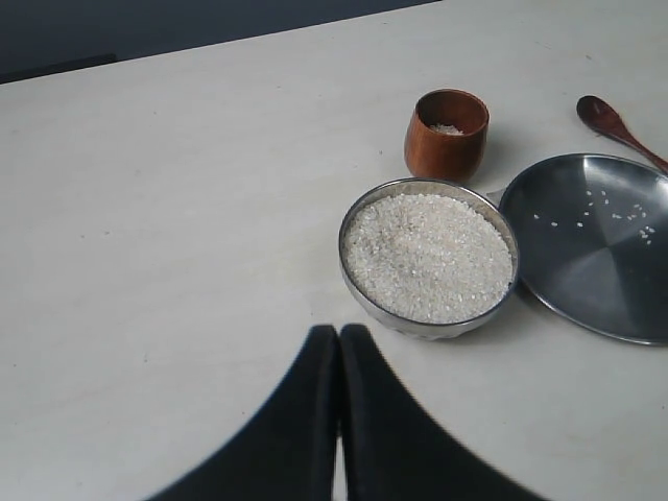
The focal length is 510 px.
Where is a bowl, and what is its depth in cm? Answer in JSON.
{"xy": [413, 185], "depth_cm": 44.0}
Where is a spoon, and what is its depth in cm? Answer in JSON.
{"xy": [599, 117], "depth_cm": 57.2}
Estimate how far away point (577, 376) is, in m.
0.399
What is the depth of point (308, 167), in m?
0.536
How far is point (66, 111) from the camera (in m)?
0.585
